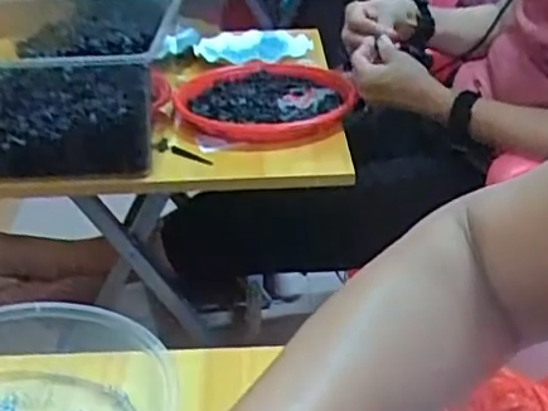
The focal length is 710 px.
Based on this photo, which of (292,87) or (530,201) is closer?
(530,201)

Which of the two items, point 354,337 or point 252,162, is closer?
point 354,337

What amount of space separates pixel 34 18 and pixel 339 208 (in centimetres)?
67.9

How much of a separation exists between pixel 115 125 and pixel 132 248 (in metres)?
0.293

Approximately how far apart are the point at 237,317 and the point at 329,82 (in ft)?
1.794

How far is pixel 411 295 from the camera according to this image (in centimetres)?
32.2

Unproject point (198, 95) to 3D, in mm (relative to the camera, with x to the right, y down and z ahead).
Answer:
(-104, -151, 985)

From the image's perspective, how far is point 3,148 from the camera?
79.2cm

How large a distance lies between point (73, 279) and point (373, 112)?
610 mm

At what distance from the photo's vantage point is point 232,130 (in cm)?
85.4

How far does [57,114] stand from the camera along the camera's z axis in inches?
32.35

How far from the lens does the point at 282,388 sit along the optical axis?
0.974 feet

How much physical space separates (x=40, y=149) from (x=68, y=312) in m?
0.368

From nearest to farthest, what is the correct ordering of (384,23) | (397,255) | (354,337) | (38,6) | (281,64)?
(354,337) → (397,255) → (384,23) → (281,64) → (38,6)

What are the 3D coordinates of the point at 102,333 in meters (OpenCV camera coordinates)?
(-0.113, 0.085, 0.478)

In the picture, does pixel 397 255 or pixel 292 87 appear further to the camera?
pixel 292 87

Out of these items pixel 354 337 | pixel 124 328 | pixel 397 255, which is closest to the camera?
pixel 354 337

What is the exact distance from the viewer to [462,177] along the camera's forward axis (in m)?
0.898

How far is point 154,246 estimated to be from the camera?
1.042 meters

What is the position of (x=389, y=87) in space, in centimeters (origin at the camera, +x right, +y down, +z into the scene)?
(13.7, -14.0, 84.2)

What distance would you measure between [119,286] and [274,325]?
319 millimetres

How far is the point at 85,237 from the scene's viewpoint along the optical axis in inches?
45.15

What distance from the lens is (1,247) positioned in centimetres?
115.2
